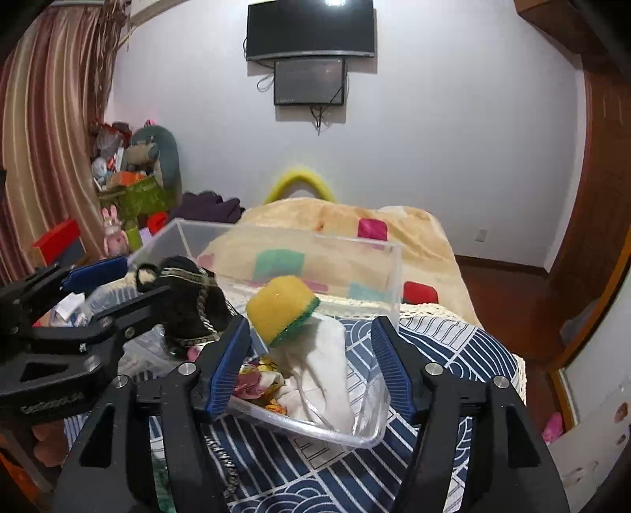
**I need to know whether the yellow sponge is narrow enough for fingers that open to 0.09 m. Is it? (yes/no)**
yes

**What camera-frame translation would place the dark purple garment at (207, 205) exactly where the yellow sponge at (286, 302) is (left/right, up/down, forward/back)?**
0.36 m right, 0.24 m down, 0.67 m back

